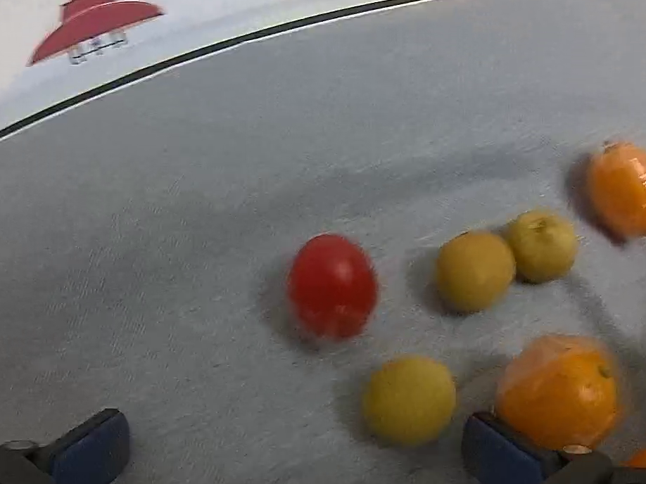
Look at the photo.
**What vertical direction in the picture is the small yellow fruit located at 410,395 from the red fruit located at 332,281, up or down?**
down

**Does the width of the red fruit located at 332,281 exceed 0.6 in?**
yes

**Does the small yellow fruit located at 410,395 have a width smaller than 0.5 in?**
no

